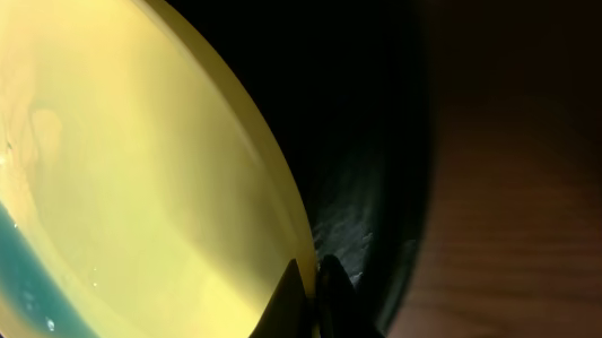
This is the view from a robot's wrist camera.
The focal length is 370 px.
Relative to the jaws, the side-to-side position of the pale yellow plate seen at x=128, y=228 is 53 mm to the left.
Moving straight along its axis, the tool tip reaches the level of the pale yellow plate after 18 mm.
